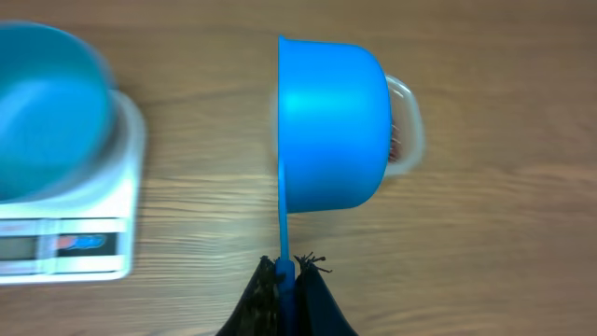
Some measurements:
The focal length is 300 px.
In this image, how far are the gripper's fingertips from the scale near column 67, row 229? Report lengths in cm.
=> 32.1
